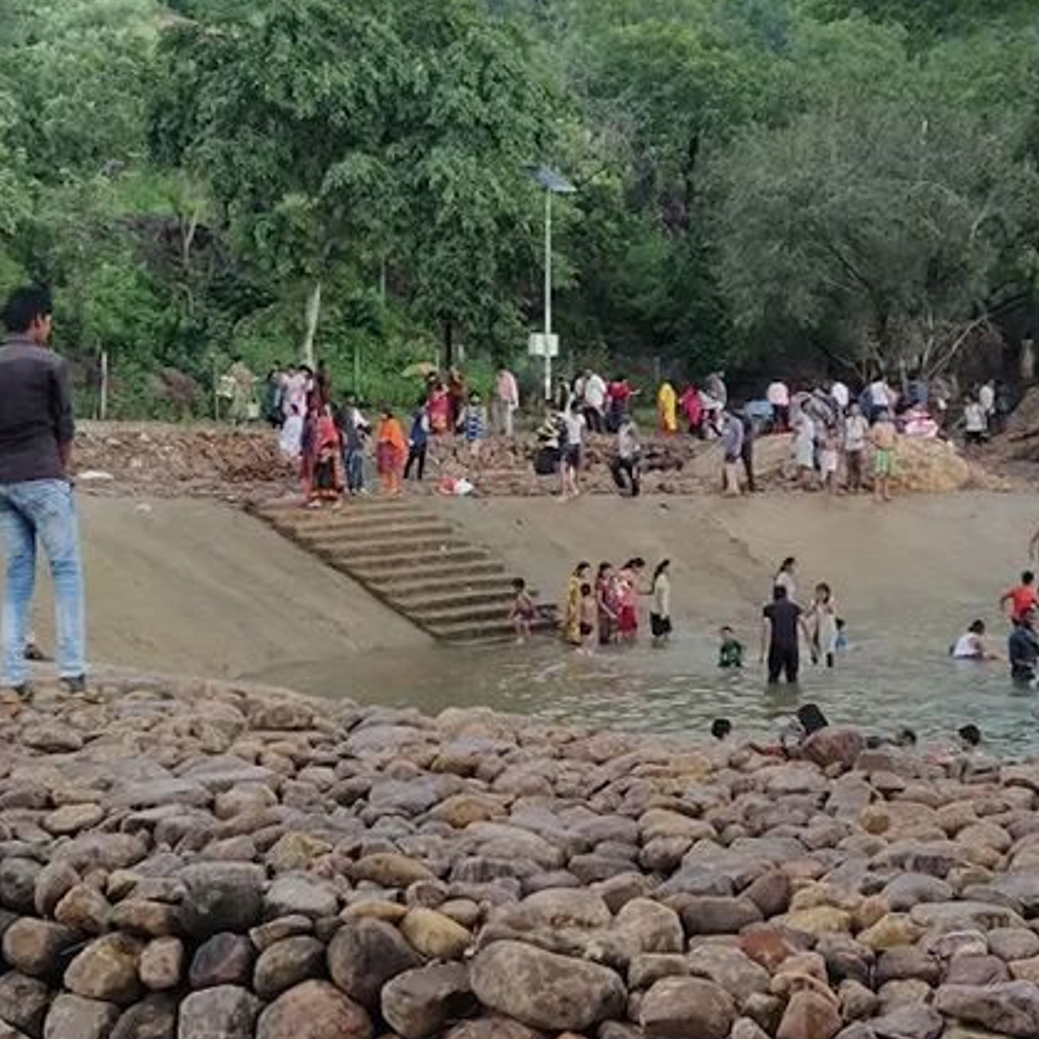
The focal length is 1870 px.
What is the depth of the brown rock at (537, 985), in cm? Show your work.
Endpoints: (470, 962), (623, 1007)
True size ≈ 35.1 cm
Size in the image = sqrt((623 - 470)^2 + (1007 - 962)^2) = 159 px
Distance from the camera = focal length * true size / size in the image = 1870 * 35.1 / 159 = 412.8 cm
